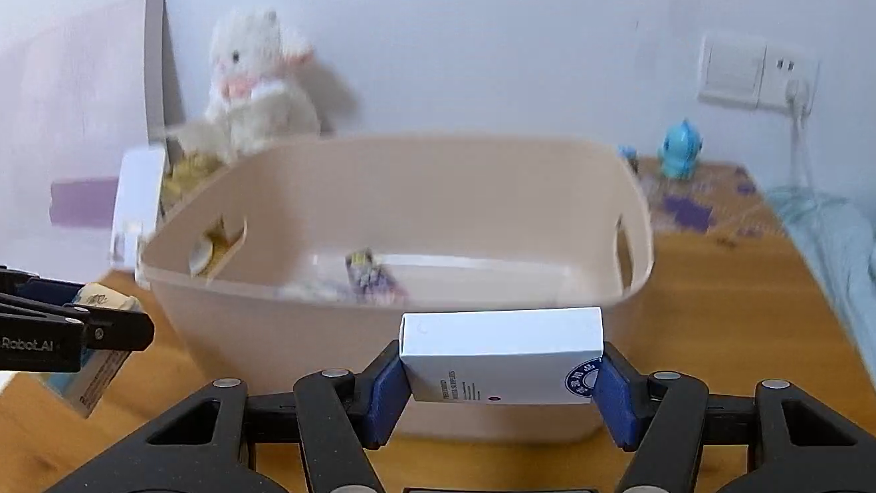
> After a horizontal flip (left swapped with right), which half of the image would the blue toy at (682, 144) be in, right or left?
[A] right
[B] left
[B] left
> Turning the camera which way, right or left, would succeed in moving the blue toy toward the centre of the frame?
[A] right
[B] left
[A] right
